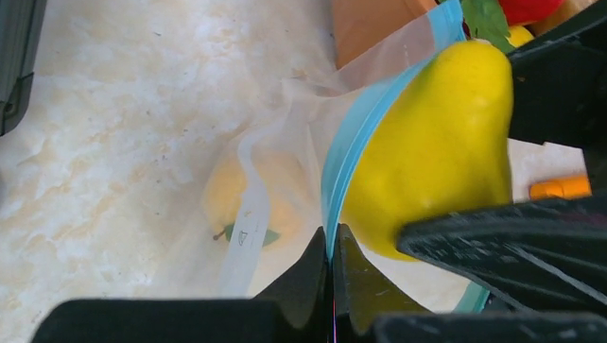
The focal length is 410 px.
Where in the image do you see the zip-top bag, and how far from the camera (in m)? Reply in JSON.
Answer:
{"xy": [271, 134], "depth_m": 0.352}

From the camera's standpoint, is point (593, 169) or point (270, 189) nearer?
point (593, 169)

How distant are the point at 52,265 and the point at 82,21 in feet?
0.626

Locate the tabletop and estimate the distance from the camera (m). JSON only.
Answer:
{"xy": [115, 95], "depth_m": 0.336}

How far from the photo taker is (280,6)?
387 millimetres

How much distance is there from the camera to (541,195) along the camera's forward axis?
0.420m

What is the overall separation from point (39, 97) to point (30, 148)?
0.130 feet

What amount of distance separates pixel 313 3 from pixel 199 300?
0.401m

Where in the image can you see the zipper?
[355,143]

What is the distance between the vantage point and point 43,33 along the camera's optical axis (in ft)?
1.081

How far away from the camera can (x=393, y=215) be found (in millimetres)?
141

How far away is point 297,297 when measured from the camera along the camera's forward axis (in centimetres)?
8.2

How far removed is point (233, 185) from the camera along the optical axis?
1.126ft

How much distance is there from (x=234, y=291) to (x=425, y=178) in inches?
9.18

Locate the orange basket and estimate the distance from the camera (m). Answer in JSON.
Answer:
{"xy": [366, 2], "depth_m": 0.292}

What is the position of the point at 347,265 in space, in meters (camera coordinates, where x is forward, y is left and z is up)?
(0.102, -0.011, -0.024)

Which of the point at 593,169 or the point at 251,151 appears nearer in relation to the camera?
the point at 593,169

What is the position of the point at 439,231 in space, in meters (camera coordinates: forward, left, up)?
(0.126, -0.043, -0.019)

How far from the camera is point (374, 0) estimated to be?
0.275 meters

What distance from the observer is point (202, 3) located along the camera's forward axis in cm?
36.7
